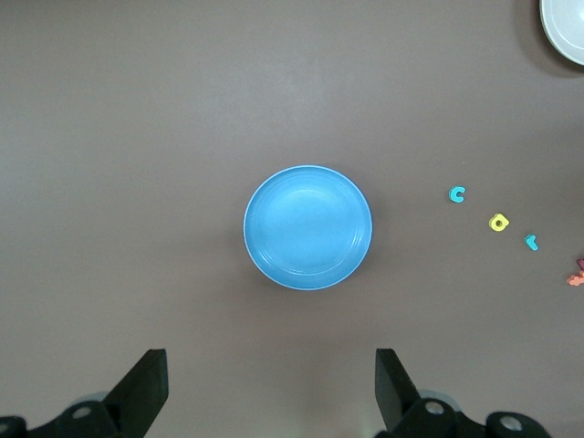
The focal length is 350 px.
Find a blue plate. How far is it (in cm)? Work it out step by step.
Pixel: (307, 221)
Endpoints: (244, 227), (371, 227)
Span in the image = 371 - 244 = 127 px
Actual span ≈ 19.6 cm
Depth = focal length · actual span / span in the image = 350 · 19.6 / 127 = 54.0 cm
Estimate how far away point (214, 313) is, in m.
0.596
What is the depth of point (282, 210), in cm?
55.4
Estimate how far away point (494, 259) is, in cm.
57.6
